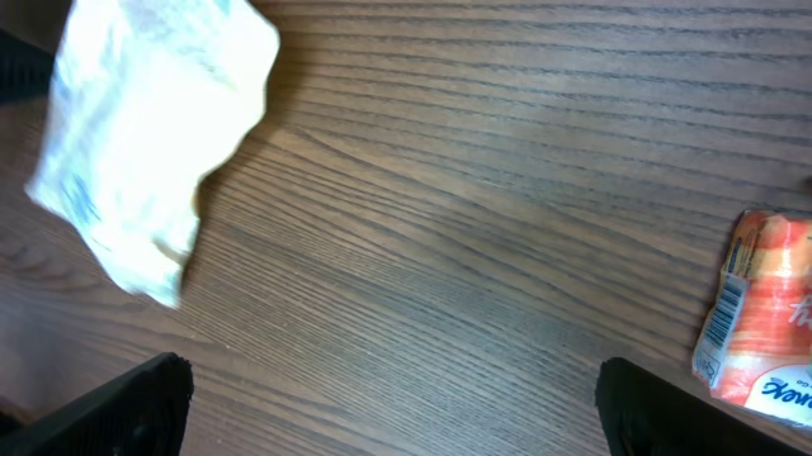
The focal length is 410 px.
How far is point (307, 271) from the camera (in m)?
0.252
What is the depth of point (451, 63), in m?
0.200
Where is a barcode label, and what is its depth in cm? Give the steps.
Location: (712, 350)
Endpoints: (703, 375), (740, 278)
Apparent size = sqrt((740 - 703)^2 + (375 - 278)^2) = 104 px
Real size ≈ 4.3 cm
Distance = focal length * real size / apparent size = 410 * 4.3 / 104 = 17.0 cm
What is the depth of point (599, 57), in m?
0.177
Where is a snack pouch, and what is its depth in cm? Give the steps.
Location: (751, 354)
Endpoints: (752, 212), (752, 408)
Apparent size = 408 - 212 = 196 px
Real size ≈ 7.5 cm
Distance = focal length * real size / apparent size = 410 * 7.5 / 196 = 15.7 cm
